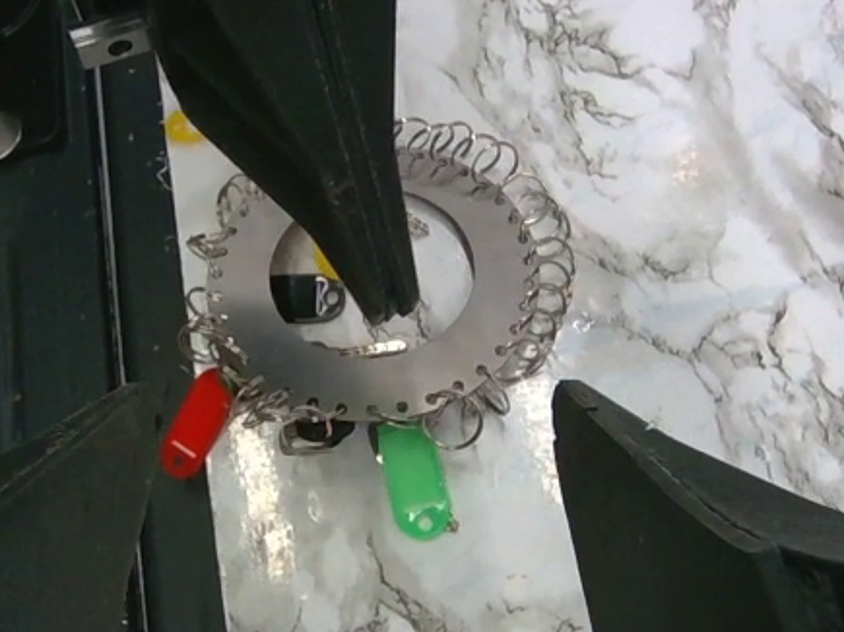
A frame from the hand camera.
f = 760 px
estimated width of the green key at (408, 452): 0.8 in
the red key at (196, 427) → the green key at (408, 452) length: 3.6 in
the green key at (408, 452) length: 1.8 in
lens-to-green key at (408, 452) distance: 11.6 in
